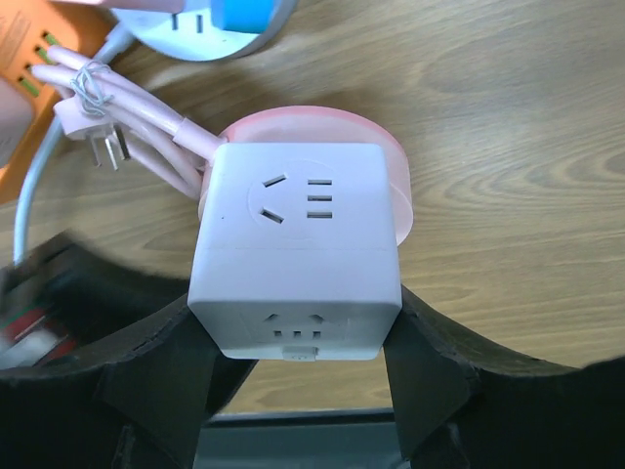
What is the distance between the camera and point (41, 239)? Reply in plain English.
In camera coordinates, point (41, 239) has a depth of 0.297 meters.
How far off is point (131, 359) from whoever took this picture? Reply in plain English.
From where the picture was taken, point (131, 359) is about 0.075 meters away.
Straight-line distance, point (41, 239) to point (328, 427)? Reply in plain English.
Straight-line distance, point (41, 239) to point (328, 427): 0.286 meters.
